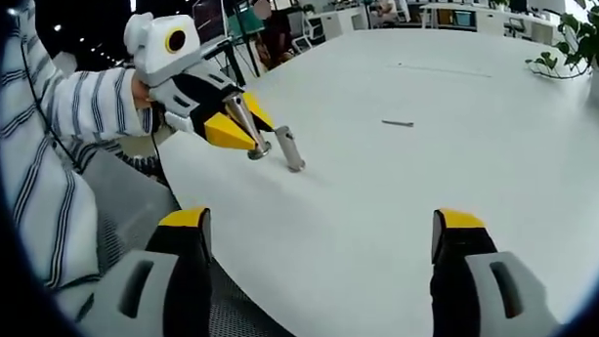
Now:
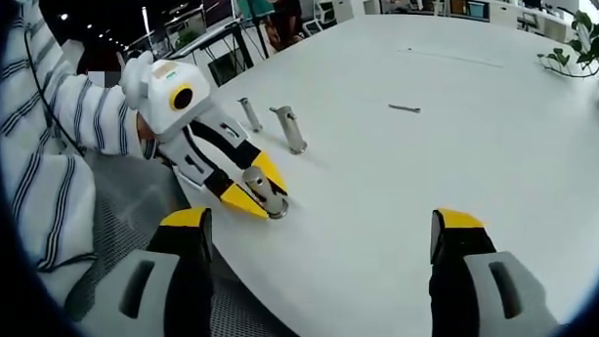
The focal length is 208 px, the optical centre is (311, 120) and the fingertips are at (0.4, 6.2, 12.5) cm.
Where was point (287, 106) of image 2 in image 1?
[285, 126]
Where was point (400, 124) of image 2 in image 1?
[394, 139]
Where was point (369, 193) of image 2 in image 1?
[368, 206]
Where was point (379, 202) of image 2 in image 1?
[378, 214]
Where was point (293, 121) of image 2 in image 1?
[292, 140]
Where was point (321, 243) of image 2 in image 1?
[323, 253]
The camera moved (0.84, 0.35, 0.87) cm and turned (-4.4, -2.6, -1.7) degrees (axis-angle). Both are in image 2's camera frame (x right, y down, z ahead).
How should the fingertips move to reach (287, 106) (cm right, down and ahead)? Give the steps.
In image 1: (285, 126)
Lens distortion: small
Corrected for the turn = (285, 126) rotated by (4.4, 2.6, 1.7) degrees = (295, 109)
Parallax in x = 295 - 287 = 8 px, too small to triangulate
Estimated depth ≈ 25.6 cm
Right of the camera = (x - centre x) * depth / focal length = (287 - 311) * 25.6 / 208 = -3.0 cm
Down from the camera = (y - centre y) * depth / focal length = (106 - 120) * 25.6 / 208 = -1.7 cm
Offset = (right, down, depth) - fingertips = (-3.0, -1.7, 25.6) - (0.4, 6.2, 12.5) = (-3.4, -7.9, 13.1) cm
Between the fingers? no
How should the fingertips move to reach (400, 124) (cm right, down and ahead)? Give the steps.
In image 1: (394, 139)
Lens distortion: small
Corrected for the turn = (394, 139) rotated by (4.4, 2.6, 1.7) degrees = (404, 126)
Parallax in x = 404 - 400 = 4 px, too small to triangulate
Estimated depth ≈ 27.2 cm
Right of the camera ≈ 12.4 cm
Down from the camera ≈ 0.5 cm
Offset = (right, down, depth) - fingertips = (12.4, 0.5, 27.2) - (0.4, 6.2, 12.5) = (12.0, -5.7, 14.7) cm
Between the fingers? no
